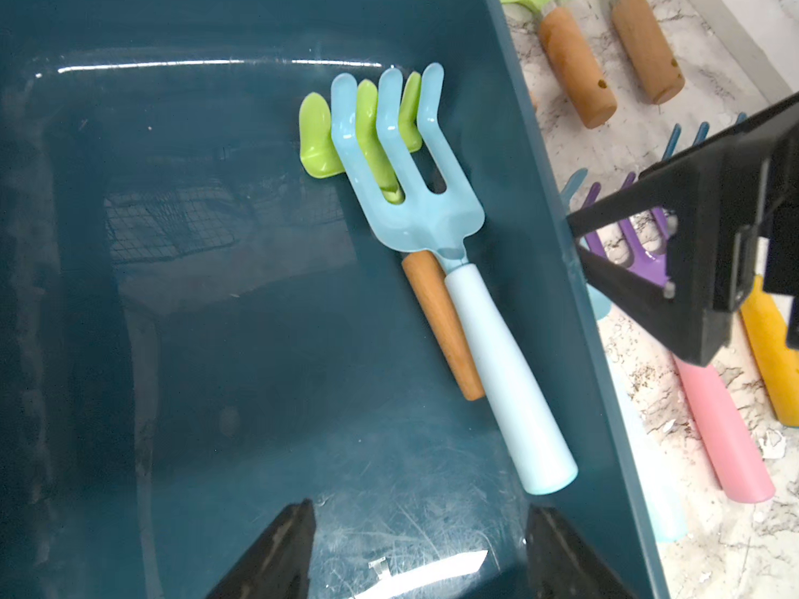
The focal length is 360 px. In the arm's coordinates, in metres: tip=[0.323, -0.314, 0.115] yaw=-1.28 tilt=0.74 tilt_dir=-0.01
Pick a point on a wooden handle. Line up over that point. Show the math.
Wooden handle: at (441, 320)
Spot straight below the gripper: (369, 464)
Error right in the picture ≈ 0.033 m
Error up in the picture ≈ 0.067 m
Picture right, in the arm's axes = (cos(yaw), sin(yaw)) = (cos(-1.28), sin(-1.28)) = (0.287, -0.958)
Picture up, in the arm's axes = (-sin(yaw), cos(yaw)) = (0.958, 0.287)
Move = error right · picture right + error up · picture up = 0.033 · (0.287, -0.958) + 0.067 · (0.958, 0.287) = (0.074, -0.012) m
New position = tip + move = (0.323, -0.314) + (0.074, -0.012) = (0.397, -0.326) m
Length of the move = √(0.074² + (-0.012)²) = 0.075 m
Lined up before the move (within 0.02 m)? 0.075 ≥ 0.02, so no
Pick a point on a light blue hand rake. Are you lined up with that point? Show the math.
Light blue hand rake: at (412, 174)
Spot straight below the gripper: (369, 464)
Error right in the picture ≈ 0.014 m
Error up in the picture ≈ 0.139 m
Picture right, in the arm's axes = (cos(yaw), sin(yaw)) = (cos(-1.28), sin(-1.28)) = (0.287, -0.958)
Picture up, in the arm's axes = (-sin(yaw), cos(yaw)) = (0.958, 0.287)
Move = error right · picture right + error up · picture up = 0.014 · (0.287, -0.958) + 0.139 · (0.958, 0.287) = (0.137, 0.026) m
New position = tip + move = (0.323, -0.314) + (0.137, 0.026) = (0.460, -0.288) m
Length of the move = √(0.137² + 0.026²) = 0.139 m
Lined up (within 0.02 m)? 0.139 ≥ 0.02, so no
